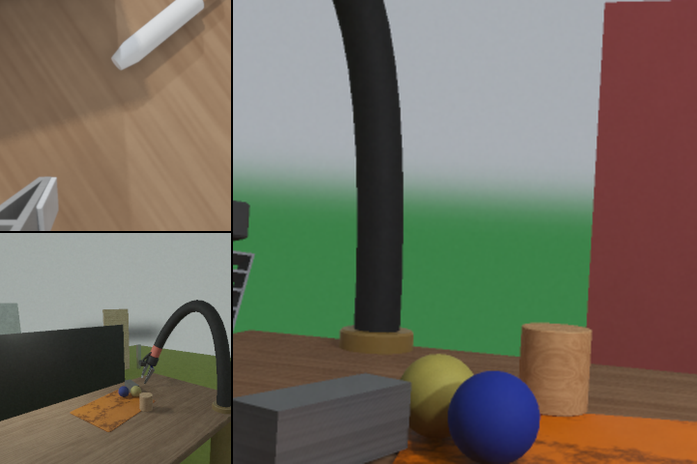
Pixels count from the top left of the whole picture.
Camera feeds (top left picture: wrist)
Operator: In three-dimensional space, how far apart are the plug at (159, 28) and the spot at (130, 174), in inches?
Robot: I'd say 2.1 in.
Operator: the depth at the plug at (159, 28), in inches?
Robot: The plug at (159, 28) sits about 5.0 in away.
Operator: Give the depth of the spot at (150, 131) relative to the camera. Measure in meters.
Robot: Roughly 0.130 m.
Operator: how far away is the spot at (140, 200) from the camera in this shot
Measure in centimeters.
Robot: 12.7 cm from the camera.
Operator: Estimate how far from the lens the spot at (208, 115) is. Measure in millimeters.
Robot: 132 mm from the camera.
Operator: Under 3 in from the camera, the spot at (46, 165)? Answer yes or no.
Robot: no
